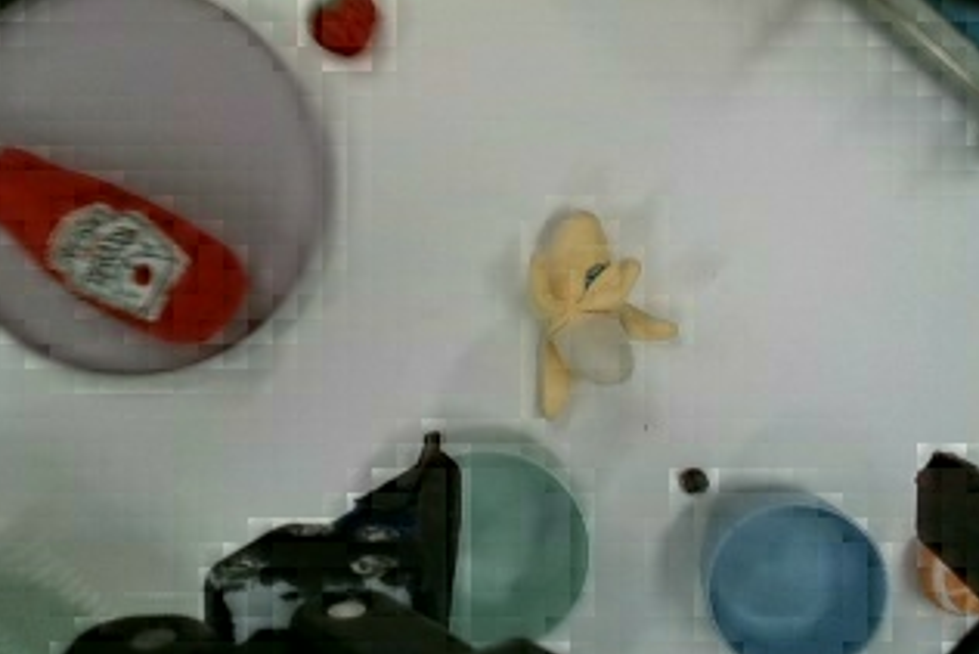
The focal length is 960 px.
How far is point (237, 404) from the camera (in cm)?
59.0
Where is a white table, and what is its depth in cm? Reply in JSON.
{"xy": [788, 258], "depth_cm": 62.5}
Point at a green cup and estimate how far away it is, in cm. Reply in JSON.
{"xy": [515, 543], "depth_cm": 59.4}
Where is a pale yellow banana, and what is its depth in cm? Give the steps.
Position in the image: (580, 308)
Opposite edges: (537, 249), (615, 379)
Size in the image = √((615 - 537)² + (379 - 249)²) = 152 px
Real size ≈ 9.7 cm
Distance from the camera = focal length · real size / size in the image = 960 · 9.7 / 152 = 61.3 cm
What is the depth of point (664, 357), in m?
0.621
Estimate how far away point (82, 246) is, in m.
0.531
